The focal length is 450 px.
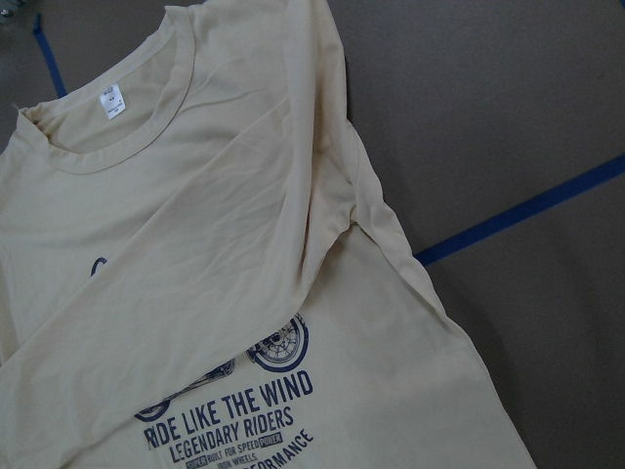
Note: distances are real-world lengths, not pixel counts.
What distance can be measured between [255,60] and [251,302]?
0.182 metres

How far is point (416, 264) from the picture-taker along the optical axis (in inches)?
11.36

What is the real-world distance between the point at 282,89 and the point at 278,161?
5.5 cm

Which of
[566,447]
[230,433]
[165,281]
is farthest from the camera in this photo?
[165,281]

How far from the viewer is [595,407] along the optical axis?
265 mm

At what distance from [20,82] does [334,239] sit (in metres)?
0.351

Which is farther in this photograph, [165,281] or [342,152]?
[165,281]

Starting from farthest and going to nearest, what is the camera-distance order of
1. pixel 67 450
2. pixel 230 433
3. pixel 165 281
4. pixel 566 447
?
pixel 67 450, pixel 165 281, pixel 230 433, pixel 566 447

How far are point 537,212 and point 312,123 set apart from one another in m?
0.152

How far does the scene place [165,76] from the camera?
37.0 centimetres

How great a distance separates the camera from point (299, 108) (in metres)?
0.301

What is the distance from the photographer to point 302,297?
31.1 cm

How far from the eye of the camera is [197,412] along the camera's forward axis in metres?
0.350

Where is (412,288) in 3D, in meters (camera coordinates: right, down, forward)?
(0.064, 0.036, 0.291)

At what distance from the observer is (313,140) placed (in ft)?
1.020

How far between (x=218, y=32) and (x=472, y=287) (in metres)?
0.269

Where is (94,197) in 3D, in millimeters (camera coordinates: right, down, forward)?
(-190, -31, 391)

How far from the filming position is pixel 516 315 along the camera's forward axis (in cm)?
28.0

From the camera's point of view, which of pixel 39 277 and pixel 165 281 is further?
pixel 39 277

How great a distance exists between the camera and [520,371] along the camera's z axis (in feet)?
0.913

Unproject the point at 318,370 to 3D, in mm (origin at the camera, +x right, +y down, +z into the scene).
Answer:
(4, 96, 316)

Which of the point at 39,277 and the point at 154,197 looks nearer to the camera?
the point at 154,197

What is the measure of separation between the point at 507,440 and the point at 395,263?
0.418 feet
